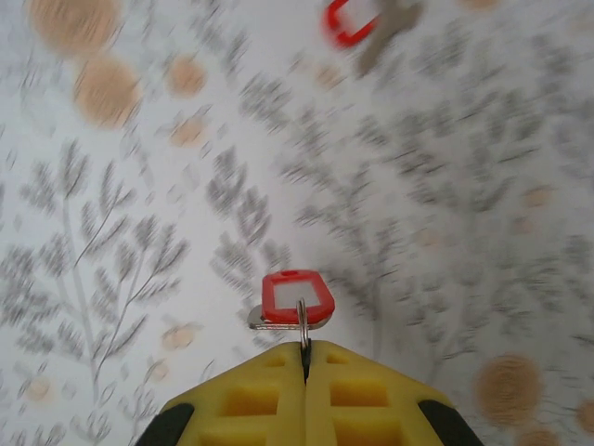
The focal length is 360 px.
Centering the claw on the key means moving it 5.0 cm to the right and 8.9 cm up.
